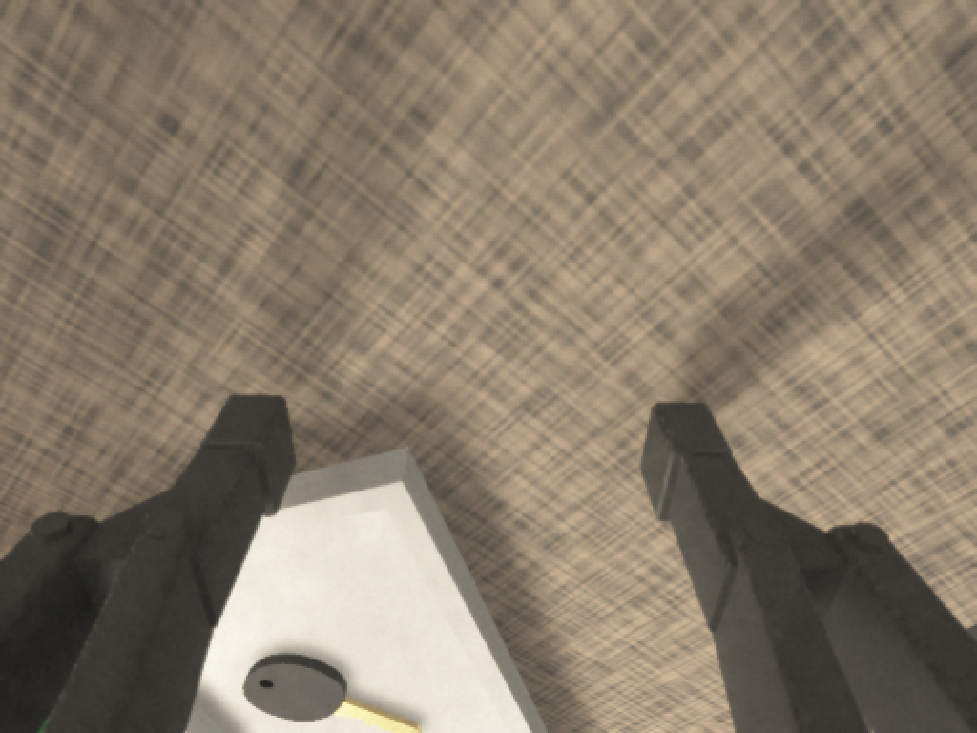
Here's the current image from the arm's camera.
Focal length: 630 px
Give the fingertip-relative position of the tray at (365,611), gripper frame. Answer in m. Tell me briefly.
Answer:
Roughly 0.027 m left, 0.058 m down and 0.005 m forward.
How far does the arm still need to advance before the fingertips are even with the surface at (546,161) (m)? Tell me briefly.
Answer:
Approximately 0.005 m.
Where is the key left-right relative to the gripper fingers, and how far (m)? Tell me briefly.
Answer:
Approximately 0.044 m left.
